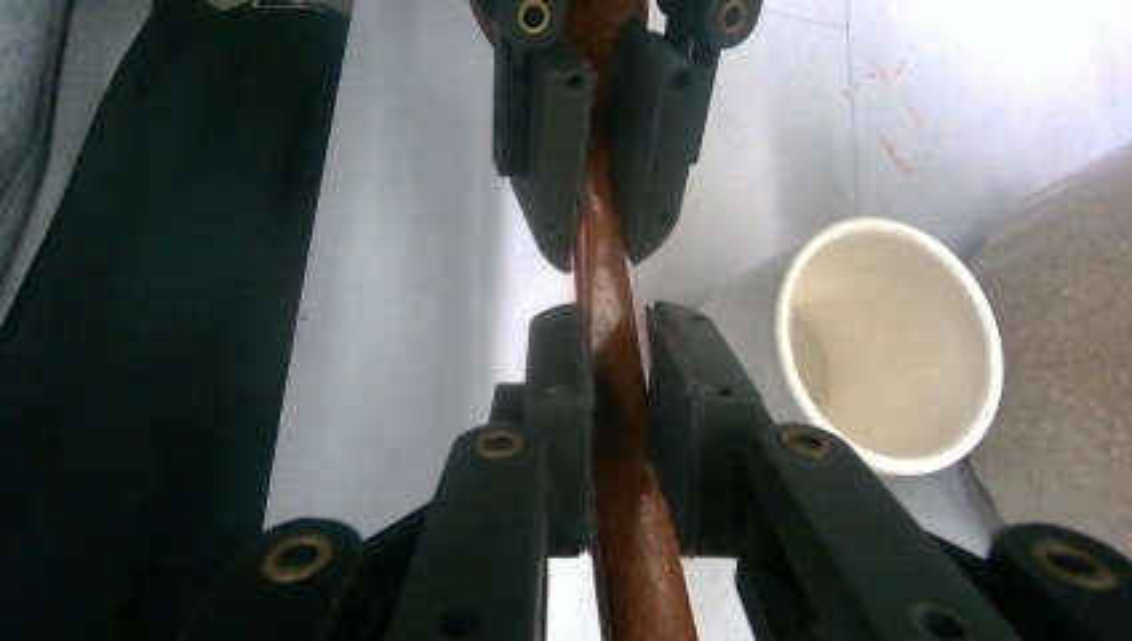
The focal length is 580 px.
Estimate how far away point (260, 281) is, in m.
0.185
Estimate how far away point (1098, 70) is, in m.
0.272
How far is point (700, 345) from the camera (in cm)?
8.7
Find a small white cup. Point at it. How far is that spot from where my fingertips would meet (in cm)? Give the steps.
Where the fingertips would meet: pixel (610, 353), depth ≈ 11.2 cm
Small white cup: pixel (855, 321), depth ≈ 18.3 cm
Forward = object depth − fingertip depth = 18.3 − 11.2 = 7.1 cm
Right of the fingertips ≈ 8.3 cm
Down from the fingertips ≈ -0.6 cm
Straight-line distance = √(forward² + right² + down²) = √(7.1² + 8.3² + (-0.6)²) = 10.9 cm
